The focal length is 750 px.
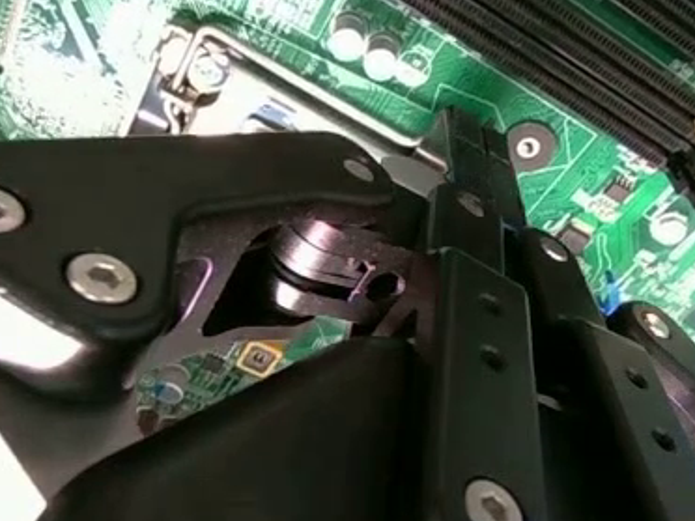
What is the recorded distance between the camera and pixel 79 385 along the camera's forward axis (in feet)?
0.245

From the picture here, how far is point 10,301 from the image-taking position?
7.1cm

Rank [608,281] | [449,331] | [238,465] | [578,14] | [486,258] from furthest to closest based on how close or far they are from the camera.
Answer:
[608,281]
[578,14]
[486,258]
[449,331]
[238,465]

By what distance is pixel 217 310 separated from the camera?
0.368 ft

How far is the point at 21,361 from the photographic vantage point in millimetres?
74

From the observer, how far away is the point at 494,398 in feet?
0.268

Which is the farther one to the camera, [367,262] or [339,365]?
[367,262]

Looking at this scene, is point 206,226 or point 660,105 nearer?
point 206,226

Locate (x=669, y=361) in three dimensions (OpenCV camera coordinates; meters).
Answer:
(0.053, 0.016, 0.117)

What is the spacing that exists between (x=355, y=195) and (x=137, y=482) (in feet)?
0.206

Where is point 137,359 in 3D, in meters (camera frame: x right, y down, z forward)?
(-0.021, 0.010, 0.076)

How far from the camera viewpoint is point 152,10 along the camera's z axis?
14.7 cm

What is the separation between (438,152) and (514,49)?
24 millimetres

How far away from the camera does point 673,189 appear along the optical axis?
15.9 centimetres

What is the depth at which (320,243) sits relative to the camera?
0.384 ft

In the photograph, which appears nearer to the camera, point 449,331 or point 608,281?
point 449,331

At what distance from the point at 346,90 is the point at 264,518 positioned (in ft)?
0.345

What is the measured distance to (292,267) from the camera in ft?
0.387

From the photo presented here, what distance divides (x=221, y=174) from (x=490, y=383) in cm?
4.5

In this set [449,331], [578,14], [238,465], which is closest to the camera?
[238,465]

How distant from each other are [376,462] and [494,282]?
0.038 meters

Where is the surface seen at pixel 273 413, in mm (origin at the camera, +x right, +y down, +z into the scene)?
(-7, 16, 75)

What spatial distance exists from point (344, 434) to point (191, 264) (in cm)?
3.6
